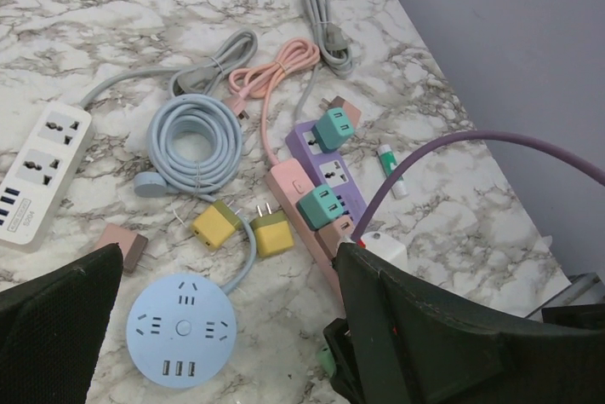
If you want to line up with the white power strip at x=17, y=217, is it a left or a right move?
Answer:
Looks like left.
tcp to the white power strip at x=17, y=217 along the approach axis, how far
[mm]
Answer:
The white power strip at x=17, y=217: 132 millimetres.
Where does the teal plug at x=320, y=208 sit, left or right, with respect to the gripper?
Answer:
Easy: right.
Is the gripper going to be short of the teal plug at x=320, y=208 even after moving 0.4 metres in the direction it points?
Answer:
no
